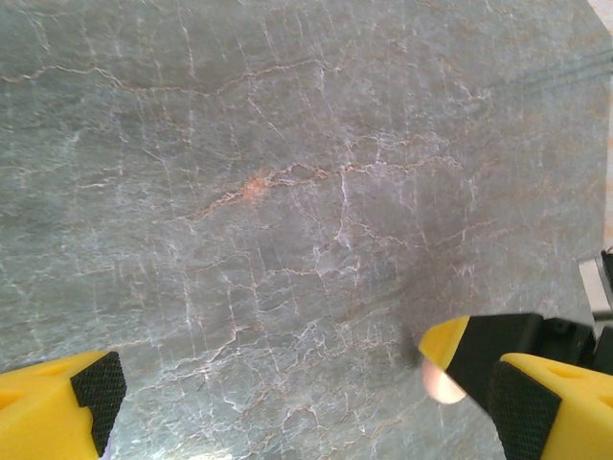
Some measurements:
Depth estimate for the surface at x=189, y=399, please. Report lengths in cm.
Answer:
Around 17.2 centimeters.
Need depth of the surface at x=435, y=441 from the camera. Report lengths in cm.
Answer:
Roughly 28.6 centimeters from the viewpoint.
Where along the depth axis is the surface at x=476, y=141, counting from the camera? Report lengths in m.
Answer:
It's 0.322 meters away.
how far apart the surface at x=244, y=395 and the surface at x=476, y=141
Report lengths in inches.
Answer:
10.8 inches or so.
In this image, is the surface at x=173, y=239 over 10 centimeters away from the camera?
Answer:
yep
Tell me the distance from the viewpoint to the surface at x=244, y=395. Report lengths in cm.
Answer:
Maybe 18.9 centimeters.
